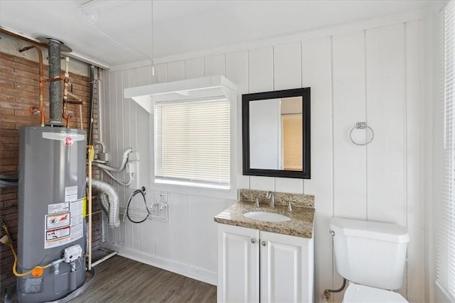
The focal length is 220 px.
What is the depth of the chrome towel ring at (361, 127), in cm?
172.9
